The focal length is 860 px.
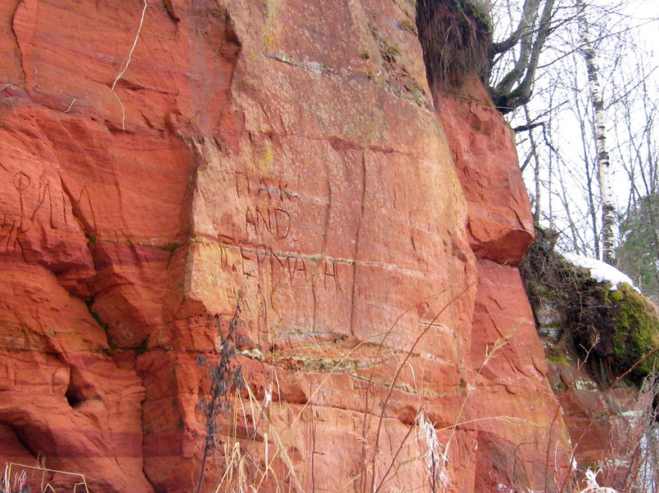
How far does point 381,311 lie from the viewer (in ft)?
21.1

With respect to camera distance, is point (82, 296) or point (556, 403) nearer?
point (82, 296)

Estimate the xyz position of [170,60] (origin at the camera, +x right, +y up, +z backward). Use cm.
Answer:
(-115, 134, -614)

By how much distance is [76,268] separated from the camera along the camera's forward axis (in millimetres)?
5466

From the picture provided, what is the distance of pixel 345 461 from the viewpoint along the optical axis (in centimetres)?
571

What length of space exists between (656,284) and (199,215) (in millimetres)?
12474

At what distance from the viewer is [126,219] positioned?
567cm

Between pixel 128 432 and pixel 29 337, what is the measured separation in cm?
86

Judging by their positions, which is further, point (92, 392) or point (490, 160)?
point (490, 160)

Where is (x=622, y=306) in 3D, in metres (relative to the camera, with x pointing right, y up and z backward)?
(3.12, -0.63, -9.37)

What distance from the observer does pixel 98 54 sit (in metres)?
5.84

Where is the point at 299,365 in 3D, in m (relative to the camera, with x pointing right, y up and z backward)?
(-0.21, -0.81, -5.83)

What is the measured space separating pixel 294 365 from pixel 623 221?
14.7 m

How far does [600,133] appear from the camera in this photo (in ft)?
45.1

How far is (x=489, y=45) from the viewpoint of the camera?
9236 mm

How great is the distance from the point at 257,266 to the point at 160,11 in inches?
79.4

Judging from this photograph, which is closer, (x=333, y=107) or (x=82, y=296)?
(x=82, y=296)

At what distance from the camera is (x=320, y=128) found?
21.7ft

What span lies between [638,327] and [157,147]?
5.77m

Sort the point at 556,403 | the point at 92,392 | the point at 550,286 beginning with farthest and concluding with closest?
the point at 550,286
the point at 556,403
the point at 92,392

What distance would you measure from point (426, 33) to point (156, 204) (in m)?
4.02

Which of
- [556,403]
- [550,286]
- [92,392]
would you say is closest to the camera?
[92,392]

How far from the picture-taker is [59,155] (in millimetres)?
5518
